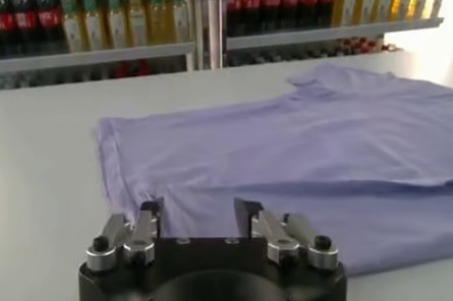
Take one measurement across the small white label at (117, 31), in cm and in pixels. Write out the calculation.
Physical size ≈ 11.5 cm
Opposite edges: (116, 13), (119, 48)
Size in the image = sqrt((119 - 116)^2 + (48 - 13)^2) = 35 px
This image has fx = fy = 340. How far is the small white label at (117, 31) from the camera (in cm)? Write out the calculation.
Distance from the camera = focal length * physical size / size in the image = 340 * 11.5 / 35 = 111.7 cm
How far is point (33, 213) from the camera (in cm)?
32.7
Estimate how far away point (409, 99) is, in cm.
50.8
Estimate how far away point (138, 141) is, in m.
0.435
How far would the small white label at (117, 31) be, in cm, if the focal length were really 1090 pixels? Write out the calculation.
Distance from the camera = focal length * physical size / size in the image = 1090 * 11.5 / 35 = 358.1 cm
